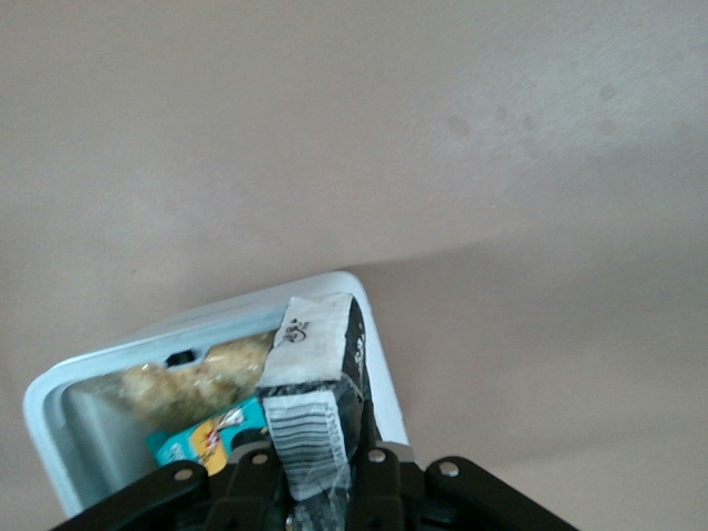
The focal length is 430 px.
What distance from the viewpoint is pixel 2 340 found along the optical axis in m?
0.319

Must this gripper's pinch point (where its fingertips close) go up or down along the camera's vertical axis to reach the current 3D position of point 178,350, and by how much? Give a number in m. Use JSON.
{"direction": "up", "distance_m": 0.026}

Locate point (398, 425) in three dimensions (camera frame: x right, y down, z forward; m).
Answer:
(0.027, 0.101, 0.274)

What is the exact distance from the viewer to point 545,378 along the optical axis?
11.16 inches

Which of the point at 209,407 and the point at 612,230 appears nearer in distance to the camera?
the point at 209,407

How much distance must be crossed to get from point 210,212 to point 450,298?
0.558 ft

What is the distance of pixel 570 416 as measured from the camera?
286 millimetres

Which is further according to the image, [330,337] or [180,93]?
[180,93]

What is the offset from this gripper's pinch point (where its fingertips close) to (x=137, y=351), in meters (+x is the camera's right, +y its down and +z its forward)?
(-0.081, -0.025, 0.015)

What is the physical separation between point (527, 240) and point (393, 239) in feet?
0.279

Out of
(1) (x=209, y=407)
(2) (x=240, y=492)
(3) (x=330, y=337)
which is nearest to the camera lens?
(2) (x=240, y=492)

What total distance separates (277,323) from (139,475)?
0.433ft

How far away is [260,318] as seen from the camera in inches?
6.73

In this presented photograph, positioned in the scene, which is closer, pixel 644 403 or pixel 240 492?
pixel 240 492

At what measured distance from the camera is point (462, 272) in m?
0.278

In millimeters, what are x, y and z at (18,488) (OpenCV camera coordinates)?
(-268, 175, 337)

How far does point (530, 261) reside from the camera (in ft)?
0.896

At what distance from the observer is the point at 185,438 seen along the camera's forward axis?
208mm

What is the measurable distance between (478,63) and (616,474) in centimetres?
28.6

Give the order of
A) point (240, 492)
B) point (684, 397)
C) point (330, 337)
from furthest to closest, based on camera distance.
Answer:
point (684, 397) → point (330, 337) → point (240, 492)

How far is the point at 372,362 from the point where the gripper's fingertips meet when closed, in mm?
104

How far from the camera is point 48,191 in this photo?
11.72 inches

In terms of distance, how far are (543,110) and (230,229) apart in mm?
213

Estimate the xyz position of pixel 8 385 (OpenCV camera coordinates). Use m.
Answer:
(-0.266, 0.090, 0.324)

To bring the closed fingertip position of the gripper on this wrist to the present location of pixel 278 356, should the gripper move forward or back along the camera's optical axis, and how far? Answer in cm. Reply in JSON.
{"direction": "back", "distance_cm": 4.6}

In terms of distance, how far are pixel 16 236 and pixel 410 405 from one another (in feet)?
1.005

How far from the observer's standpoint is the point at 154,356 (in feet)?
0.585
